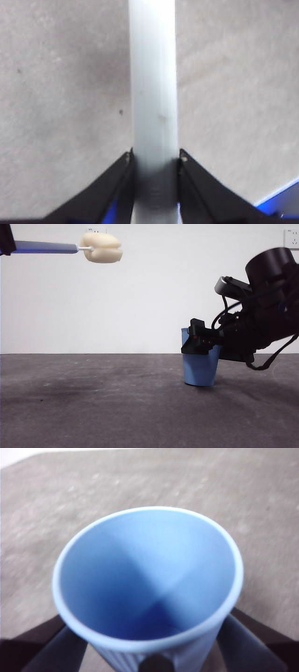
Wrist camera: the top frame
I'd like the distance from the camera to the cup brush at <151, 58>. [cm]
11.1 cm
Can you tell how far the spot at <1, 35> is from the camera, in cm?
35.7 cm
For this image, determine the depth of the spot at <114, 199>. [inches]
3.7 in
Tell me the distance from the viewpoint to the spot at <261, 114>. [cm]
33.8 cm
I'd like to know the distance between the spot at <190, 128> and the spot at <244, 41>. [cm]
12.5 cm
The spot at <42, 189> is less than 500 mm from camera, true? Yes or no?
Yes
